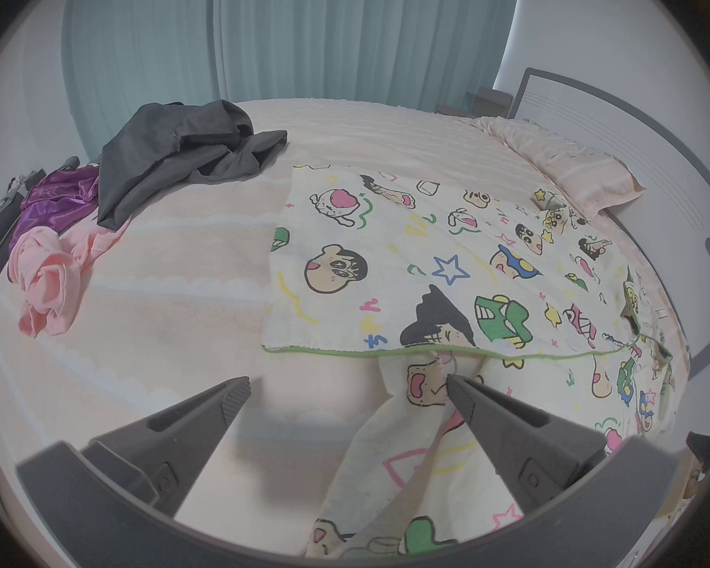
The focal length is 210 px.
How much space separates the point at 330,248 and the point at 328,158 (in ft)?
0.62

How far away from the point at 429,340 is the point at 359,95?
4.793 feet

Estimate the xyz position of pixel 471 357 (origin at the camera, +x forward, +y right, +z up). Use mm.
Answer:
(111, 69, -44)

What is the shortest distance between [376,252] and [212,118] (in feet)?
1.05

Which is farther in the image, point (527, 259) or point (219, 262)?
point (527, 259)

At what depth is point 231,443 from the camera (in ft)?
0.25

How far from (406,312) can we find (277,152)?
29.5 centimetres

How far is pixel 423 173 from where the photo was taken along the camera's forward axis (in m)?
0.26

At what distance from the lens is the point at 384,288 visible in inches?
4.70

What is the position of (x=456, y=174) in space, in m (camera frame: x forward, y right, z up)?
(0.287, 0.164, 0.174)

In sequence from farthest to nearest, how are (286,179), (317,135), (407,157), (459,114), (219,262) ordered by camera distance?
(459,114) > (317,135) > (407,157) > (286,179) > (219,262)

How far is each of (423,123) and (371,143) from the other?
0.41 m

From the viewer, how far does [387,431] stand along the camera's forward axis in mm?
85

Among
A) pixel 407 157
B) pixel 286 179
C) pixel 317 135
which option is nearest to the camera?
pixel 286 179

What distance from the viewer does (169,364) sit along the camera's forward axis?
0.09 m

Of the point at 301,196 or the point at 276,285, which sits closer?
the point at 276,285

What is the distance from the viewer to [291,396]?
9.3 cm

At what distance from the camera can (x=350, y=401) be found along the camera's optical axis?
95 millimetres

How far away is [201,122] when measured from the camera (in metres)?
0.20

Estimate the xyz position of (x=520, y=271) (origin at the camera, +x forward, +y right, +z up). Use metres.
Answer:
(0.156, 0.148, 0.011)

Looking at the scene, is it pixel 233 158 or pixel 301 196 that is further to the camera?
pixel 233 158

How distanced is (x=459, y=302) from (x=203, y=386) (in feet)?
0.54

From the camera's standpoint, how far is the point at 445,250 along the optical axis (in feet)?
0.52
